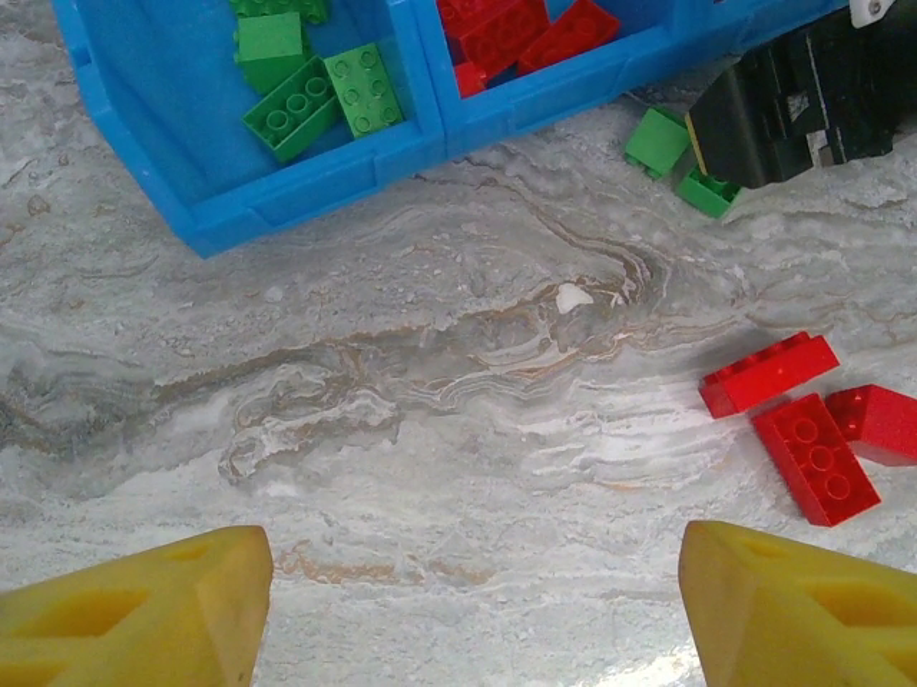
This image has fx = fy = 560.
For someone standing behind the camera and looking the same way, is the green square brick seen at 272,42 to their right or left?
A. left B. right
A.
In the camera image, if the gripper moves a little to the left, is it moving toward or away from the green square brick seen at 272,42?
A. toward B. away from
A.
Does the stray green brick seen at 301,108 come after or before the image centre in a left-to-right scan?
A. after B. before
B.
